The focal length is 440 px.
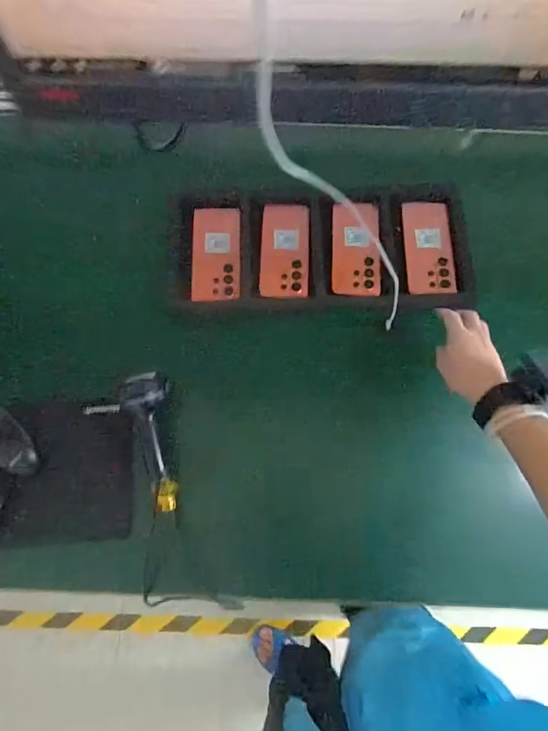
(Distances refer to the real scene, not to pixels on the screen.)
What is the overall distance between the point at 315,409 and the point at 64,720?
1.128m

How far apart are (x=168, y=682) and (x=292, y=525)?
736 mm

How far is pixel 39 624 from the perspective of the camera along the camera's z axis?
116.6cm

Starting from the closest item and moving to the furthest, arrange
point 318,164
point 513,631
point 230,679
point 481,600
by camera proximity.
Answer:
point 481,600
point 318,164
point 230,679
point 513,631

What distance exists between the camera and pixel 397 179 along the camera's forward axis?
712 mm

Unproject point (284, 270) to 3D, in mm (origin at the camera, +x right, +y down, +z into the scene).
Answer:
(16, -149, 686)

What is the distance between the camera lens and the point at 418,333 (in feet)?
2.167

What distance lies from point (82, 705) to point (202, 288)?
1.180 m

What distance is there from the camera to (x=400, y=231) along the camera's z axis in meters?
0.715

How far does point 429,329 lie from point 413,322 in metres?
0.027

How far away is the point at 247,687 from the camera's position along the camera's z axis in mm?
1062

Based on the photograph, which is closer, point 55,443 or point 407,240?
point 55,443

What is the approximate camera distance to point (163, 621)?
115.2cm

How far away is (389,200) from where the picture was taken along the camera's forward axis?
0.720 m

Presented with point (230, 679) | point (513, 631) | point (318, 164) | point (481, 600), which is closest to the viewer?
point (481, 600)

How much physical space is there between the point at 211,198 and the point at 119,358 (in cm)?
29.8

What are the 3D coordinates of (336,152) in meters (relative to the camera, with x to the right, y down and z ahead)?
(0.098, -0.334, 0.685)

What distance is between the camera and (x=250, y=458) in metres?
0.725

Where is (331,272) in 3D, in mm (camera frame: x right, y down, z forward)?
(91, -147, 689)

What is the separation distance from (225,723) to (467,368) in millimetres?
1033

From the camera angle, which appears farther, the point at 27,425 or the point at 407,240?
the point at 407,240

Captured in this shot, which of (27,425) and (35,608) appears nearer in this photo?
(27,425)

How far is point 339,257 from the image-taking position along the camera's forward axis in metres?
0.695
